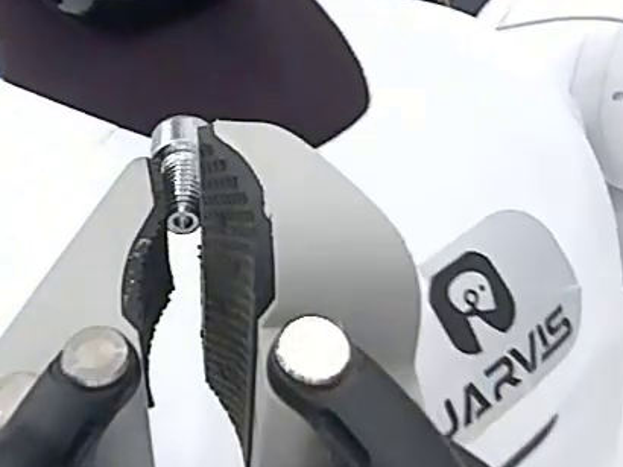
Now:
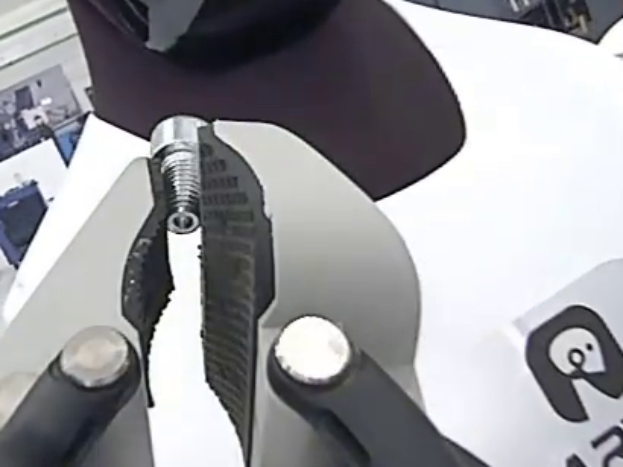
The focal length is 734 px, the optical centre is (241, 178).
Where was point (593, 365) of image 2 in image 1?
[485, 304]
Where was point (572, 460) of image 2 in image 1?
[468, 388]
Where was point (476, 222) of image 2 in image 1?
[380, 179]
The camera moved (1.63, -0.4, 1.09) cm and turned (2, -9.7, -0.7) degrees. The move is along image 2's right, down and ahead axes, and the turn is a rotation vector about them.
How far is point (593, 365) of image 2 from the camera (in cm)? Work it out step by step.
Match in image 1: (485, 304)
Lens distortion: too large to triangulate
Depth by eye ~ 22.2 cm
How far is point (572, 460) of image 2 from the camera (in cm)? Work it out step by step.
Match in image 1: (468, 388)
Lens distortion: too large to triangulate
Depth by eye ~ 21.5 cm
